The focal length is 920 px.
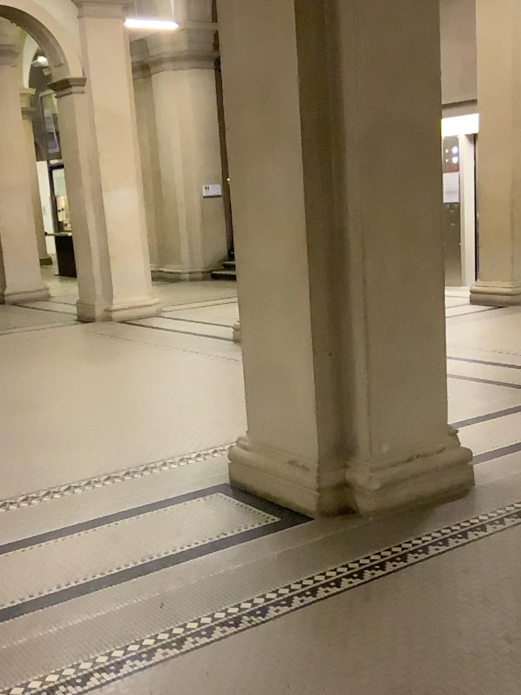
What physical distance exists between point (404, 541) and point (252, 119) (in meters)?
2.11

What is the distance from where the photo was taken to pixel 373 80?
4.35 meters

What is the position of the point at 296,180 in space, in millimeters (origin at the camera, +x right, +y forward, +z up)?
(170, 4474, 801)

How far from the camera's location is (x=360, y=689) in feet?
9.56

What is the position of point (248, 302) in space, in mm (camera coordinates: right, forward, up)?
(-65, 4795, 233)

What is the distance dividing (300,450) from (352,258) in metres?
0.98

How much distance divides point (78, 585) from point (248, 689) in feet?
3.86

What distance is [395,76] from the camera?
4.36m

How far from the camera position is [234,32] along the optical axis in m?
4.44

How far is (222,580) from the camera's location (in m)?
3.82

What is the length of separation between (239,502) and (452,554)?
1313 millimetres

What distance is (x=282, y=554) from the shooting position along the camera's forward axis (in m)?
4.07

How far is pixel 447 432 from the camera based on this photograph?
4.85 metres

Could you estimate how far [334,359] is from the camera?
14.9 ft

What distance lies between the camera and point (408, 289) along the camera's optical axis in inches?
177

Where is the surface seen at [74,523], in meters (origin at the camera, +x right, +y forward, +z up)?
(-0.94, 4.64, -0.89)
